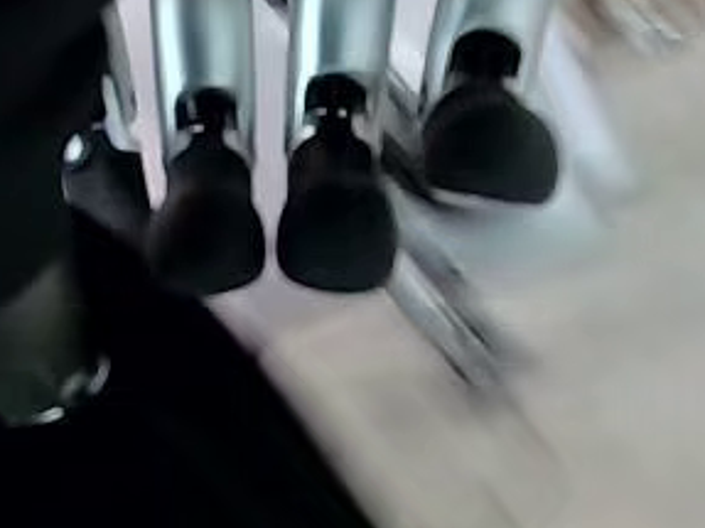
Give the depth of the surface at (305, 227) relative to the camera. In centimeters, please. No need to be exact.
13 centimeters
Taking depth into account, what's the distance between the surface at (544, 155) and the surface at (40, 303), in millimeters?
93 millimeters
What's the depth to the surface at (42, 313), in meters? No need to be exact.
0.13 meters
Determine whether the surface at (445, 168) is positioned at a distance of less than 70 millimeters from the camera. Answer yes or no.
no
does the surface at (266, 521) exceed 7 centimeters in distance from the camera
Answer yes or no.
yes
